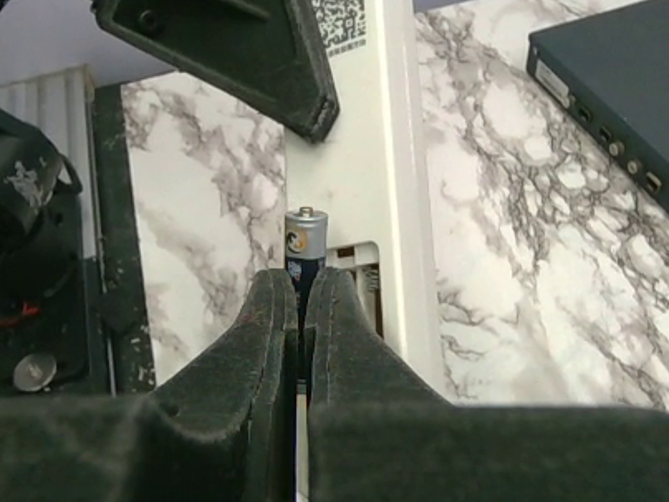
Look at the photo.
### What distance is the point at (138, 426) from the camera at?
Around 3.8 centimetres

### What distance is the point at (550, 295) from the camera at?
Around 46.9 centimetres

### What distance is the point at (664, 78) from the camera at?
Around 54.2 centimetres

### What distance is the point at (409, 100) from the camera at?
Around 17.0 centimetres

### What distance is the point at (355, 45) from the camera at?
Around 16.8 centimetres

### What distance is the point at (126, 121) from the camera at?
Around 63.7 centimetres

